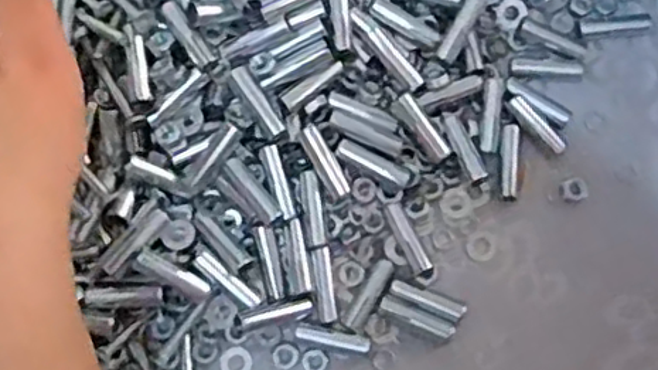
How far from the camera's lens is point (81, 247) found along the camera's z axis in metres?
0.41

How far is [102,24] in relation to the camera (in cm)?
40.9

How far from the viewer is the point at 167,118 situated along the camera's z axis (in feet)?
1.36

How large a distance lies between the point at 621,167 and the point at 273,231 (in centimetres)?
18.8

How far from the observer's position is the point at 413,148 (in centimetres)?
42.5

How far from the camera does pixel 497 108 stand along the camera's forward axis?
1.409 feet

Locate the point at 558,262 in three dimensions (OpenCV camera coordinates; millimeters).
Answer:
(119, 40, 416)

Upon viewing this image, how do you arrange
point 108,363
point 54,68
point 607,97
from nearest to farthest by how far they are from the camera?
point 54,68 → point 108,363 → point 607,97

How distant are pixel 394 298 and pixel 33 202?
0.19 meters

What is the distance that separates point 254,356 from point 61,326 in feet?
0.45

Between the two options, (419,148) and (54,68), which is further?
(419,148)

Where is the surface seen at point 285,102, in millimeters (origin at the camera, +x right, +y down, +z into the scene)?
(-22, -42, 417)

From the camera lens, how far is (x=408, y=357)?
40.8cm

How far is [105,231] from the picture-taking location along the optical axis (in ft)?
1.36

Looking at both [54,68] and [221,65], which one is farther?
[221,65]

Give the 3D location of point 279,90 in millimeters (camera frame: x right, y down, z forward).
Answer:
(-25, -48, 418)

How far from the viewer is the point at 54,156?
0.29 metres

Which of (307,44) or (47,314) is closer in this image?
(47,314)

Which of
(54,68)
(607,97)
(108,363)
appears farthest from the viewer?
(607,97)

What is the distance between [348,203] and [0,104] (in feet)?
0.63

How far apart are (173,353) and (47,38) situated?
0.18 meters

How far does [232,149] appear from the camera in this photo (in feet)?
1.34

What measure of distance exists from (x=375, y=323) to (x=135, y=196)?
5.45 inches
